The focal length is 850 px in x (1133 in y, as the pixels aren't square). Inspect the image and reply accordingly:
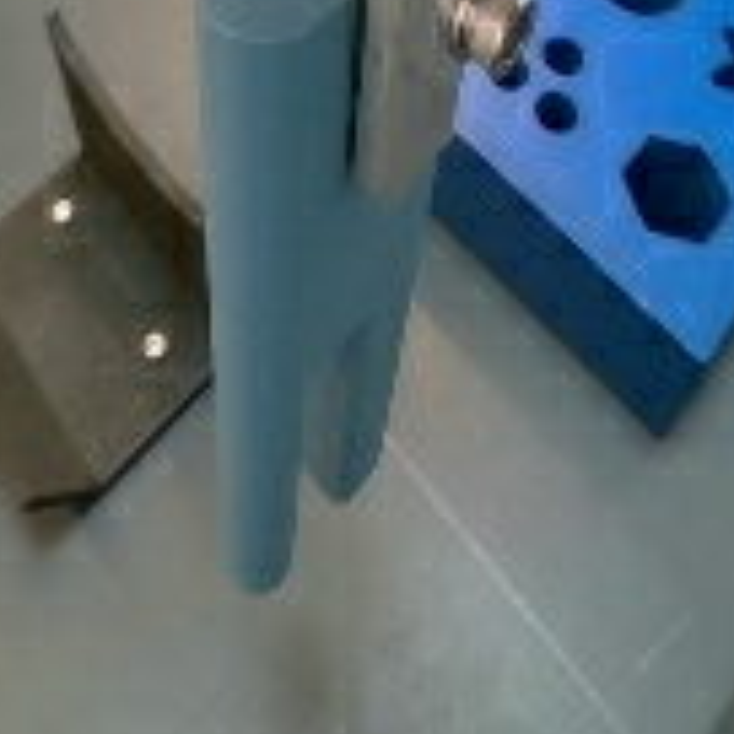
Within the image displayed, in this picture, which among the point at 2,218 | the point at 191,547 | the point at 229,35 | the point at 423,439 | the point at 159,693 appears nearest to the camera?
the point at 229,35

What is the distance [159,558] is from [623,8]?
30.8cm

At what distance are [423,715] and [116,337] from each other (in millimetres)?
174

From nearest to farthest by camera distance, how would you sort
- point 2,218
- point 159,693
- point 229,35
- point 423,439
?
point 229,35 → point 159,693 → point 423,439 → point 2,218

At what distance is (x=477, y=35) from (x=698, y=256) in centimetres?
26.0

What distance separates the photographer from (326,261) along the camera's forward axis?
0.152 metres

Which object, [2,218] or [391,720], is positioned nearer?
[391,720]

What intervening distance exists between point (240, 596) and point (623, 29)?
0.254 meters

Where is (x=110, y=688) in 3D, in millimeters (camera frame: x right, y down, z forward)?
(-97, 91, 321)

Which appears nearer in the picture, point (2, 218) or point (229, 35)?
point (229, 35)

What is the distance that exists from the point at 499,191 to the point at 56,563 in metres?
0.217

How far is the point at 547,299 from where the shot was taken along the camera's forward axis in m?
0.377

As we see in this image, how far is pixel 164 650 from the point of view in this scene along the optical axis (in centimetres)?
32.7

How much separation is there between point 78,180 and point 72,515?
128 mm

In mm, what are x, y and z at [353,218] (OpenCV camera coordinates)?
(-3, -20, 152)

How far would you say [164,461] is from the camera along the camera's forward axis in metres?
0.355

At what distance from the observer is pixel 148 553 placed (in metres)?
0.341

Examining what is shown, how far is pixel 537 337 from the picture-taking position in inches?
15.19

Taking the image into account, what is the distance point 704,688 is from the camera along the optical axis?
1.091 ft

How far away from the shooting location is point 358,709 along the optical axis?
1.061ft

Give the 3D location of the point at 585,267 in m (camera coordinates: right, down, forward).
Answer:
(0.087, -0.031, 0.347)

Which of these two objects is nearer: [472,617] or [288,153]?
[288,153]

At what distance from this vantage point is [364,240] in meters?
0.160
